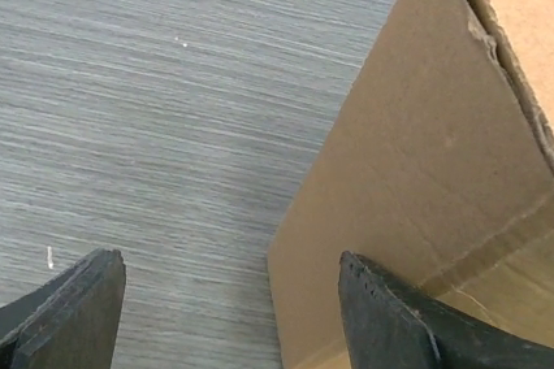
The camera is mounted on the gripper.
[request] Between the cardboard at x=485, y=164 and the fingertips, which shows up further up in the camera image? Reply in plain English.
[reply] In the camera image, the cardboard at x=485, y=164 appears further up.
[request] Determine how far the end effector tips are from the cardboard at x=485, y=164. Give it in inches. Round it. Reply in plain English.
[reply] Right now, the cardboard at x=485, y=164 is 3 in from the gripper tips.
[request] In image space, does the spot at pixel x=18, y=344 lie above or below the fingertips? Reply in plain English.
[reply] In the picture, the spot at pixel x=18, y=344 is below the fingertips.
